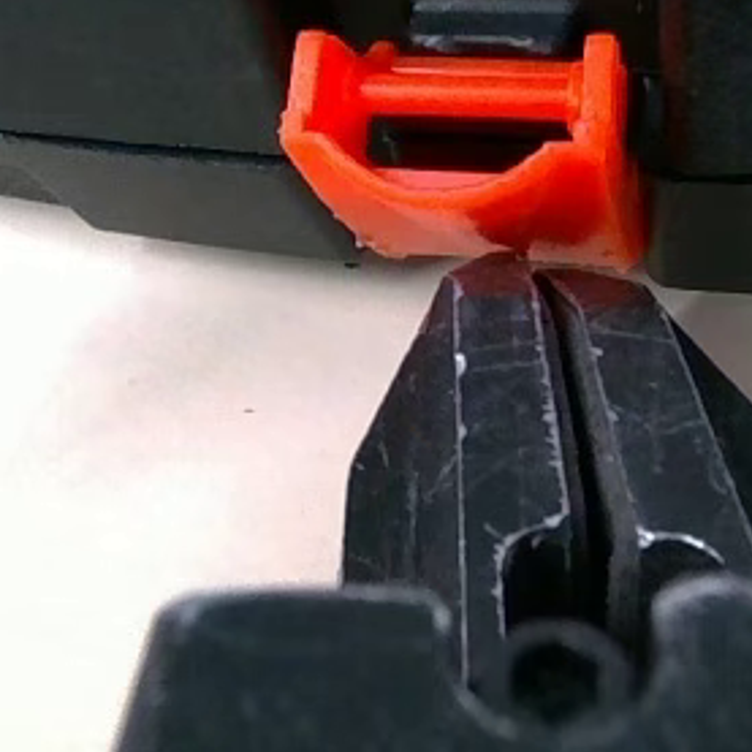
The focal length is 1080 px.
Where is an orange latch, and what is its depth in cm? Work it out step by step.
Location: (509, 164)
Edge pixels: (283, 148), (625, 152)
Size in pixels = √((625 − 283)² + (152 − 148)²) = 342 px
Physical size ≈ 2.7 cm
Depth = focal length × physical size ÷ size in pixels = 1080 × 2.7 ÷ 342 = 8.5 cm
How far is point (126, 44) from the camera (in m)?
0.094
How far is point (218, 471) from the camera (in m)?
0.123
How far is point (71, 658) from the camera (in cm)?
11.5
